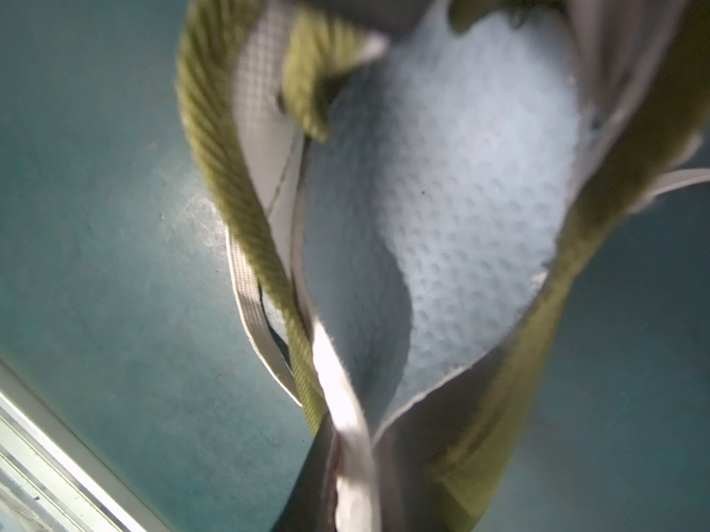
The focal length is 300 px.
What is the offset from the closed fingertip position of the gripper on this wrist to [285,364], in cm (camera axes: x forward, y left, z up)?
(6.4, 3.6, 0.0)

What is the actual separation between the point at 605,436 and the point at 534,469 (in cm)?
3.6

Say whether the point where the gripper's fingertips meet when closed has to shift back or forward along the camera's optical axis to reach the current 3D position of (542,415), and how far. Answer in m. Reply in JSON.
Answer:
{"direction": "forward", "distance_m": 0.052}

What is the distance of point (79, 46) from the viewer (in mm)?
135

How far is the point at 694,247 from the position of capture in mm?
122

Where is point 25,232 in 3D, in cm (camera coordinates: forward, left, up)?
(16.5, 18.7, 1.7)

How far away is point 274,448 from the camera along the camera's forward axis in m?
0.176

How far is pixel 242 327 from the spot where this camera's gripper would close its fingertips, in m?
0.089

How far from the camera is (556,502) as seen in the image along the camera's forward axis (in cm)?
15.9

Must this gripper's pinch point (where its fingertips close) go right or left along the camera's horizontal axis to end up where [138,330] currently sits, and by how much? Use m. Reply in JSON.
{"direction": "left", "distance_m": 0.124}

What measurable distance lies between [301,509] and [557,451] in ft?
0.497

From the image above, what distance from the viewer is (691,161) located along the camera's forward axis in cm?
11.4

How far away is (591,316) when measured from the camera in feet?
0.438

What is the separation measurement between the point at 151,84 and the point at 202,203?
5.4cm

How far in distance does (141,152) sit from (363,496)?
16.5 cm

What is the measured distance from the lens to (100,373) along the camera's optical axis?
0.598 ft

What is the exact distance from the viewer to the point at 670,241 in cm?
12.3

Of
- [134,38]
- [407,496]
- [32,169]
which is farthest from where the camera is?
[32,169]

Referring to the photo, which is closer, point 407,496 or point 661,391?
point 407,496

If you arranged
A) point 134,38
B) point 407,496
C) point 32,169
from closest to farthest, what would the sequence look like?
point 407,496, point 134,38, point 32,169

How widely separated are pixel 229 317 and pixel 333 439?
103 mm

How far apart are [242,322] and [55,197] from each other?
120 millimetres

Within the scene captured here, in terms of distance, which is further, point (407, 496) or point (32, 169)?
point (32, 169)

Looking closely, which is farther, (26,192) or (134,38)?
(26,192)

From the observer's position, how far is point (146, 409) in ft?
0.603

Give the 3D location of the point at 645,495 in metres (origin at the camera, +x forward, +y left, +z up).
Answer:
(0.151, -0.143, -0.106)

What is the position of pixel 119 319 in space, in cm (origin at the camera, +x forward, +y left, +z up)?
(17.0, 13.7, -2.9)
